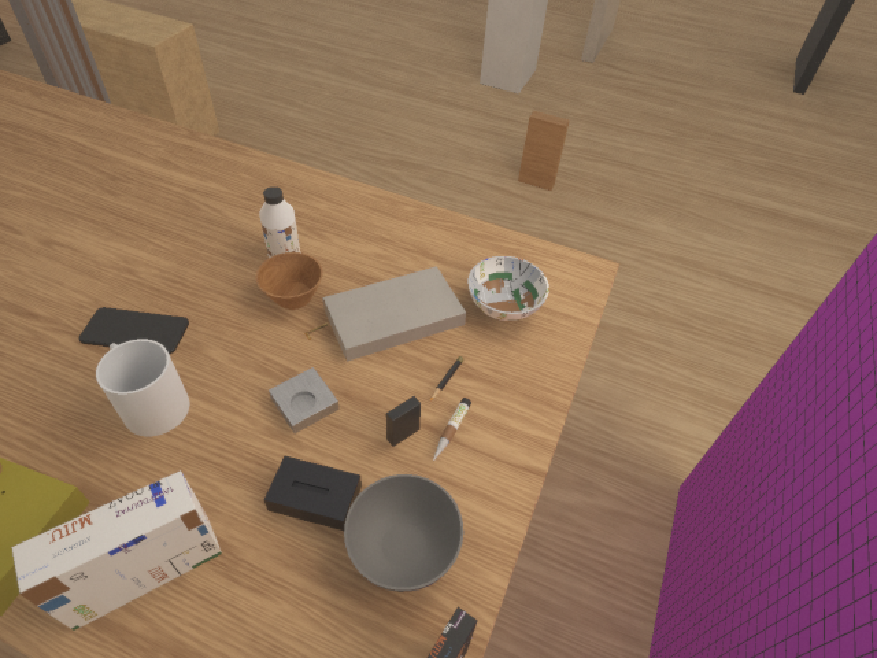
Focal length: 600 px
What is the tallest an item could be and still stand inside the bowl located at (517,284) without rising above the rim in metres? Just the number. 0.05
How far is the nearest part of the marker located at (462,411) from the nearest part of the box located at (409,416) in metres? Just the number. 0.03
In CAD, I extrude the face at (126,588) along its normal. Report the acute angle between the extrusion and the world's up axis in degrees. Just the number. 90
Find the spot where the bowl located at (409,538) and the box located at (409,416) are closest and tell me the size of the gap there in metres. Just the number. 0.07
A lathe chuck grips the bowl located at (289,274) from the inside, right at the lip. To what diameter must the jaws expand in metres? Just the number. 0.10
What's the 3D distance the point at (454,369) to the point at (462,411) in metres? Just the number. 0.08
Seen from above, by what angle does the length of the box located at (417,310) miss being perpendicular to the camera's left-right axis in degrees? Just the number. 62
